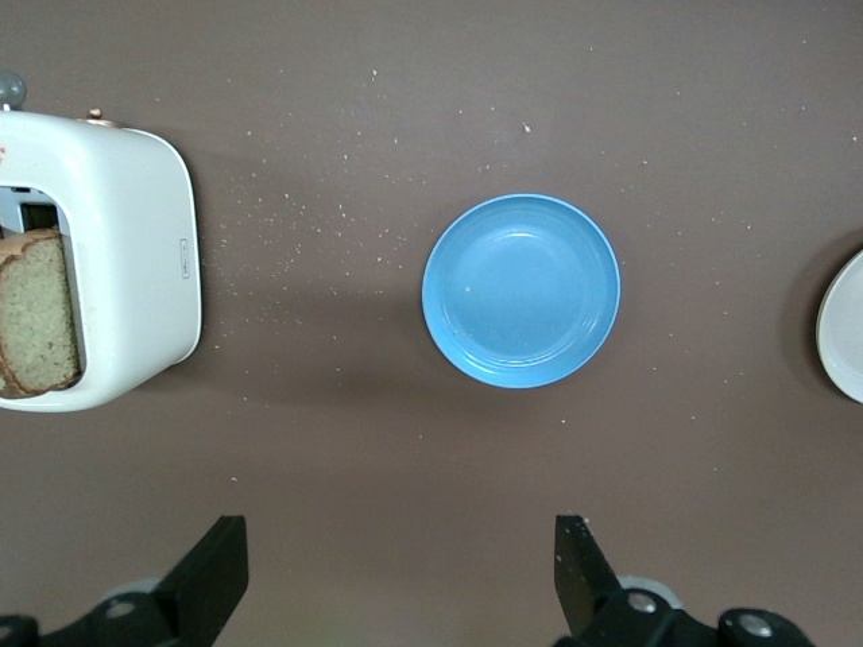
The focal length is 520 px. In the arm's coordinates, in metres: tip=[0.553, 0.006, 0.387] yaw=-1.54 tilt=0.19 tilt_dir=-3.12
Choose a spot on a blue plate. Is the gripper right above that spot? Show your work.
Blue plate: at (523, 290)
Going straight down, the gripper lands at: (425, 290)
Offset right in the image: about 0.101 m
Offset up in the image: about -0.005 m
Image right, in the arm's axes = (cos(yaw), sin(yaw)) = (cos(-1.54), sin(-1.54)) = (0.031, -1.000)
Image up, in the arm's axes = (-sin(yaw), cos(yaw)) = (1.000, 0.031)
Move = offset right * image right + offset up * image up = 0.101 * (0.031, -1.000) + (-0.005) * (1.000, 0.031) = (-0.002, -0.101) m
Target = tip + move = (0.553, 0.006) + (-0.002, -0.101) = (0.551, -0.095) m
Length of the move = sqrt((-0.002)^2 + (-0.101)^2) = 0.101 m
Lined up (within 0.02 m)? 0.101 >= 0.02, so no
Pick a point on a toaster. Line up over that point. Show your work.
Toaster: at (127, 256)
Going straight down, the gripper lands at: (425, 290)
Offset right in the image: about -0.225 m
Offset up in the image: about 0.054 m
Image right, in the arm's axes = (cos(yaw), sin(yaw)) = (cos(-1.54), sin(-1.54)) = (0.031, -1.000)
Image up, in the arm's axes = (-sin(yaw), cos(yaw)) = (1.000, 0.031)
Move = offset right * image right + offset up * image up = -0.225 * (0.031, -1.000) + 0.054 * (1.000, 0.031) = (0.047, 0.227) m
Target = tip + move = (0.553, 0.006) + (0.047, 0.227) = (0.600, 0.233) m
Length of the move = sqrt(0.047^2 + 0.227^2) = 0.232 m
Lined up already (within 0.02 m)? 0.232 >= 0.02, so no
